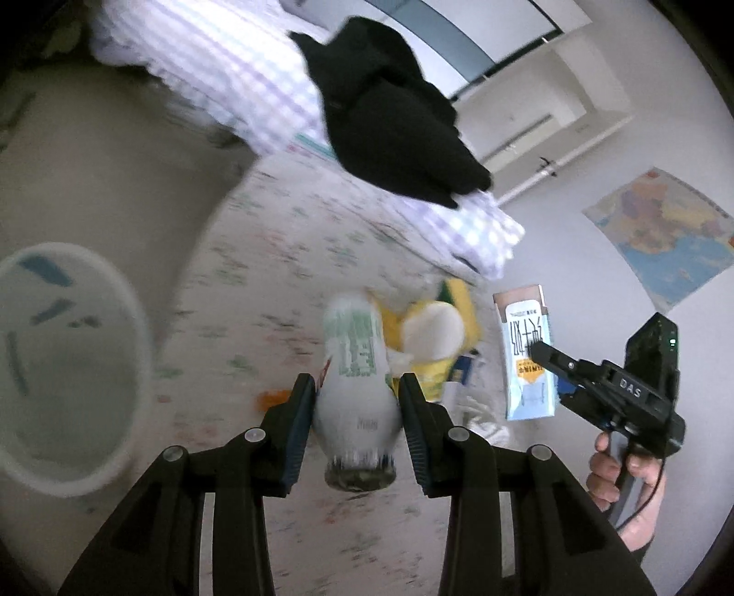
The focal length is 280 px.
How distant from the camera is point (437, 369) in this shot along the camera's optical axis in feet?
0.830

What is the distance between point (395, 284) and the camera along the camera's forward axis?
1.247 feet

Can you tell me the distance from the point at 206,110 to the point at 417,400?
24.32 inches

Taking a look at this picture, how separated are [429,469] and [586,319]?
1499 mm

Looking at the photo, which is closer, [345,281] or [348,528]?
[348,528]

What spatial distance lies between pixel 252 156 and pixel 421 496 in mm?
970

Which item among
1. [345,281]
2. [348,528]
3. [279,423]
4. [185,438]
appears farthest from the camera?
[345,281]

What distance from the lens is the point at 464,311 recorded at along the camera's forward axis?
324 mm

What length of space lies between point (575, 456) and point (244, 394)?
3.425 feet

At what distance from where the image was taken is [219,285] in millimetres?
210

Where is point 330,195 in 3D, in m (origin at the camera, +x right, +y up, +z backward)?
(-0.039, 0.152, -0.356)

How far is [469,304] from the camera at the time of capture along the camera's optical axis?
1.113 ft

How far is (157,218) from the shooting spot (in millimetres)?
481

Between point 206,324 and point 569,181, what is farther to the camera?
point 569,181

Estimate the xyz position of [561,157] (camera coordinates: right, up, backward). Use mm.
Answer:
(1608, 1208, -1563)

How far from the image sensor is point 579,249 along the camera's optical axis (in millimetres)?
1247

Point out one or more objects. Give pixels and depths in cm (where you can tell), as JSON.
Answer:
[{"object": "checked quilt", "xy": [229, 68]}, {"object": "map", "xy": [664, 234]}, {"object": "floral bedsheet", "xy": [275, 256], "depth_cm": 26.1}, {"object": "white plastic bottle", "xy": [355, 366], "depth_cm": 10.7}, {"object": "round white bin", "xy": [60, 361]}, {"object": "black garment", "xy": [390, 114], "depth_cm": 37.2}]

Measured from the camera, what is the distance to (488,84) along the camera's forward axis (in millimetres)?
2635
